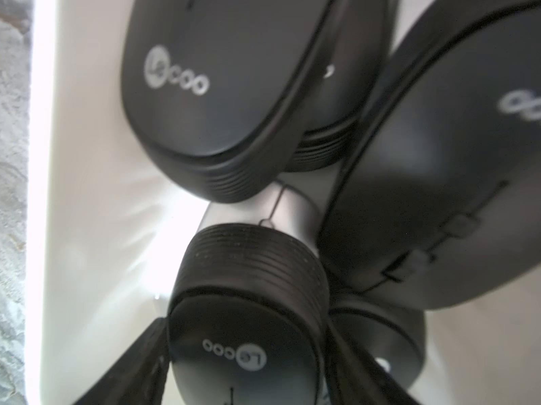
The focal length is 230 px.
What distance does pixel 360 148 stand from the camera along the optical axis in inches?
2.59

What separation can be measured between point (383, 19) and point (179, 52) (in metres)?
0.06

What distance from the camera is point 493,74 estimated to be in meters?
0.05

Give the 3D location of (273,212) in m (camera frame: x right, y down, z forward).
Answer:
(0.000, 0.004, 0.097)

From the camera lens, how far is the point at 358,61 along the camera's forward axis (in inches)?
2.91

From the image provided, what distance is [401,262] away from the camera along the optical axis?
76 millimetres

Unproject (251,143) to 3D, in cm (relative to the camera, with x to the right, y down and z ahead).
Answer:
(-0.5, -1.3, 5.4)

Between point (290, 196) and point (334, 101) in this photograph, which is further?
point (290, 196)

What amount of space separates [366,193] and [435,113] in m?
0.02

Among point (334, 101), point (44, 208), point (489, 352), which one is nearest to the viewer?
point (44, 208)

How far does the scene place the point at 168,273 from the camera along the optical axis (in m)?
0.13

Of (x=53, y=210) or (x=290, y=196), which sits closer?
(x=53, y=210)

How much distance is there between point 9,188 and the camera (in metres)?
0.13

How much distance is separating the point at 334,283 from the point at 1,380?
11.22 inches

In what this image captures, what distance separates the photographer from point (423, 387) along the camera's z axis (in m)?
0.11

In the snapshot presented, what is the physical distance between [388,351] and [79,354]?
121 mm

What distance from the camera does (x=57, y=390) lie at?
0.249 feet
